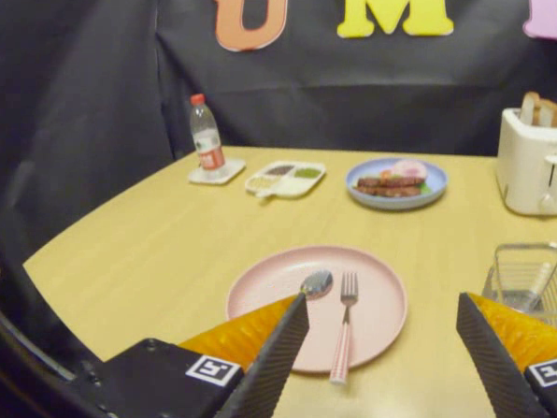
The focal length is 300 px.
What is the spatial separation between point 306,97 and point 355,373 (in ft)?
2.790

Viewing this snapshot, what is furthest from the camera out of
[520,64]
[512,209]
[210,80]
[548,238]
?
[210,80]

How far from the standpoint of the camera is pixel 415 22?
61.5 cm

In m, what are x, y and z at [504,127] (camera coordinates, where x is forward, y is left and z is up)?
(0.439, -0.426, 0.175)

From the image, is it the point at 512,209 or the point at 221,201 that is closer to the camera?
the point at 512,209

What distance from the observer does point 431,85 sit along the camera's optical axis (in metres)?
0.681

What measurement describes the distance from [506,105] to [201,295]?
882mm

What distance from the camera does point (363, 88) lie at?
2.550 feet

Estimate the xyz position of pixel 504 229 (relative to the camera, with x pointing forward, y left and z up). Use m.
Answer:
(0.360, -0.331, -0.048)

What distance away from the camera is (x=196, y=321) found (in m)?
0.332

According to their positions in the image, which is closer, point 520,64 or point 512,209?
point 512,209

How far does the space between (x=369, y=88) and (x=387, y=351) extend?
2.555 feet

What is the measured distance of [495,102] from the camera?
24.24 inches

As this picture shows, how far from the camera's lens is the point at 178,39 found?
0.921 meters

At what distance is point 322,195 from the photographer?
0.592 metres

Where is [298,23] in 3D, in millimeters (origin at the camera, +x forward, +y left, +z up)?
(766, -11, 639)

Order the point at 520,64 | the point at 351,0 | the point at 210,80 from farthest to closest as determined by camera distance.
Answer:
the point at 210,80, the point at 351,0, the point at 520,64

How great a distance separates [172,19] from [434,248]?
1.207m

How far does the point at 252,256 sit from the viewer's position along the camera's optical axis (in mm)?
441

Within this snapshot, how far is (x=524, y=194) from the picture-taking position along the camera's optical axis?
36.3 centimetres

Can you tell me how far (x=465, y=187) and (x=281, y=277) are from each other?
1.363 feet

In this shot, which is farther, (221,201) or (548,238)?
(221,201)

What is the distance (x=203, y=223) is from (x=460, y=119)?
0.729 m
